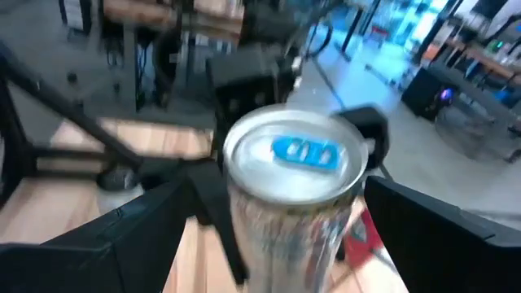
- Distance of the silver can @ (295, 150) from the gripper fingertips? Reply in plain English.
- The silver can @ (295, 150) is located 2.3 cm from the end effector's fingertips.
